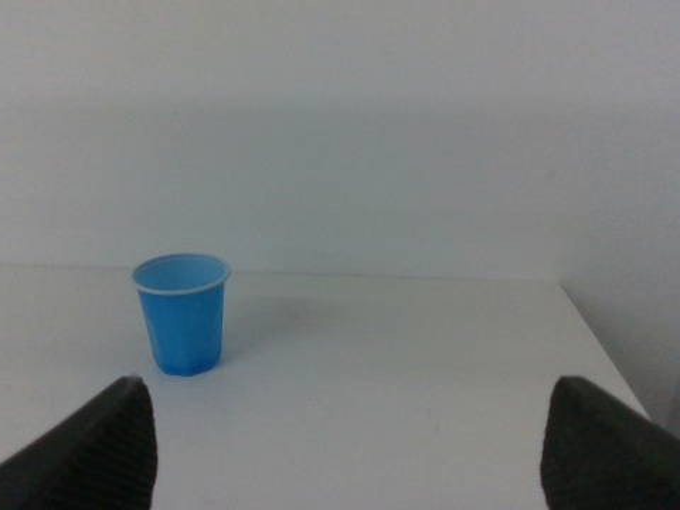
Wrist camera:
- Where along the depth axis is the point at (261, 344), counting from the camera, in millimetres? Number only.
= 528
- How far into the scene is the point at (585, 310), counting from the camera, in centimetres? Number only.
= 67.7
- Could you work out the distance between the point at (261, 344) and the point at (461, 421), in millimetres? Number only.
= 176
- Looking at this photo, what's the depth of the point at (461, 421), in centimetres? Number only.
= 44.1
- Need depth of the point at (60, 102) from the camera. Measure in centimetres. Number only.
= 59.5
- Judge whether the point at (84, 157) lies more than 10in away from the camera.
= Yes
